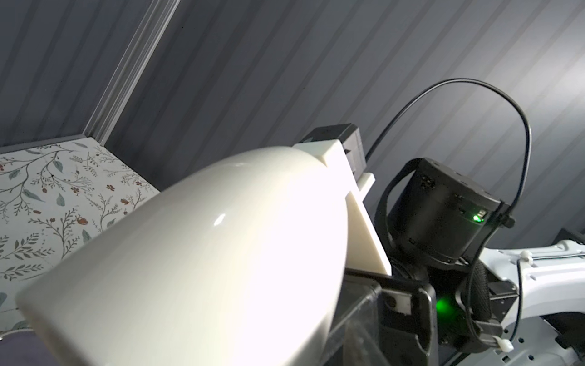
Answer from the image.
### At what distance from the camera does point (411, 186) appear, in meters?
0.23 m from the camera.

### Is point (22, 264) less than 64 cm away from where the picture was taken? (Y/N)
Y

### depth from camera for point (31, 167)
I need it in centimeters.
Roughly 50 cm.

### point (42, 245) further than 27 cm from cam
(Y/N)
Y

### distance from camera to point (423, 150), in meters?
Point (423, 150) sits about 0.67 m away.

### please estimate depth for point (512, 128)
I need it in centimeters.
About 65 cm.

